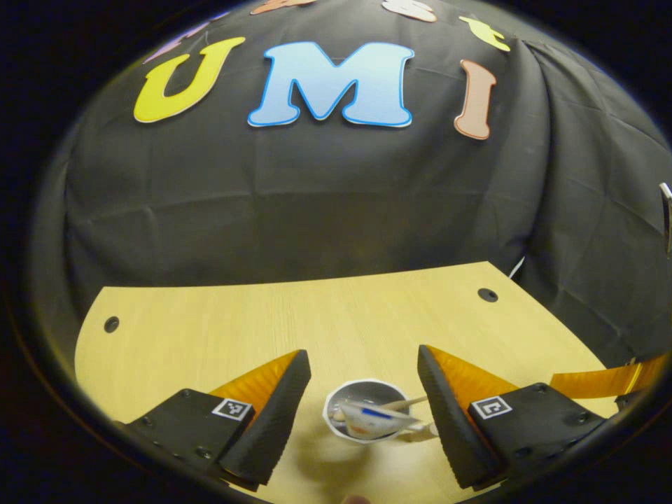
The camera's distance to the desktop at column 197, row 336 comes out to 13.0 inches.
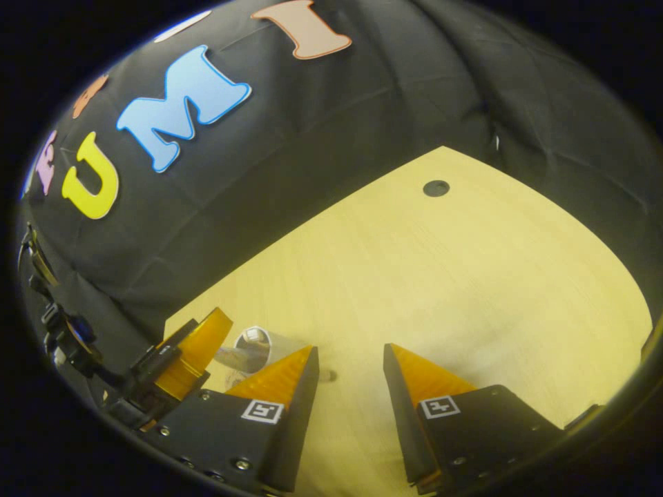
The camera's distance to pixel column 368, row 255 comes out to 15.0 inches.
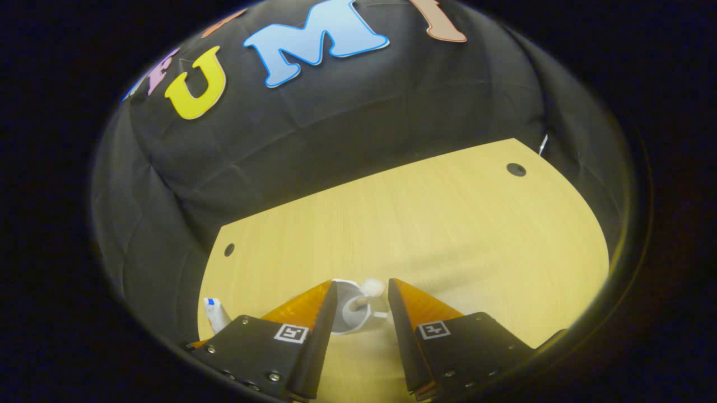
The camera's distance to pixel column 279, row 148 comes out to 20.4 inches.
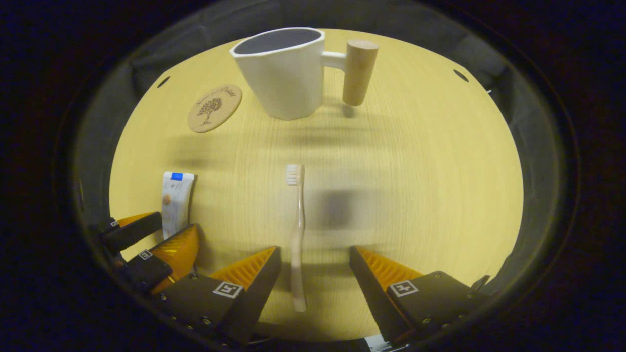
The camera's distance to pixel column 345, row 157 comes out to 6.3 inches.
